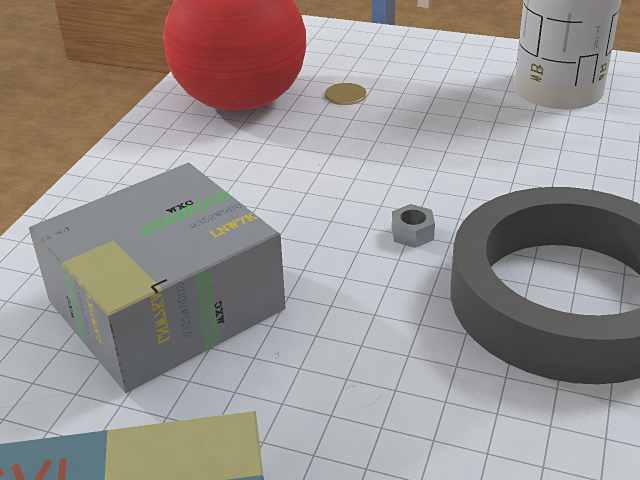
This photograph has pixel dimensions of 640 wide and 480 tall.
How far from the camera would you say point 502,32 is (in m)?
2.773

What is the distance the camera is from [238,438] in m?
0.281

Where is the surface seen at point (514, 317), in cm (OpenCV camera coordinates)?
(7.5, 3.0, 34.4)

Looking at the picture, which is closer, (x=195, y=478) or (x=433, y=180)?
(x=195, y=478)

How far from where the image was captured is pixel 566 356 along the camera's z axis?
341mm

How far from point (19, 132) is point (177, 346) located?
2160 mm

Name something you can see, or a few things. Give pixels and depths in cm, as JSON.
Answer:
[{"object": "nut", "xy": [413, 225], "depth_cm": 41.7}]

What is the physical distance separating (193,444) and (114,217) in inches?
5.04

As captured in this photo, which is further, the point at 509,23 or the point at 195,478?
the point at 509,23

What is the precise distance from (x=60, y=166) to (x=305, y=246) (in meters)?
1.913

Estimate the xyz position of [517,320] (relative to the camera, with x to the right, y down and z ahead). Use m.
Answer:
(0.076, 0.031, 0.343)

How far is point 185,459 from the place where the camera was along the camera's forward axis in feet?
0.902

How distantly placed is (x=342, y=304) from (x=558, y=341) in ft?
0.317

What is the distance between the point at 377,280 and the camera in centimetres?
40.2

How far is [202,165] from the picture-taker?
0.483 meters

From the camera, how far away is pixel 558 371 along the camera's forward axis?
34.7cm

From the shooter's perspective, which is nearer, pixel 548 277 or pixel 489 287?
pixel 489 287

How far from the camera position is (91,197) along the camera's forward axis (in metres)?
0.462
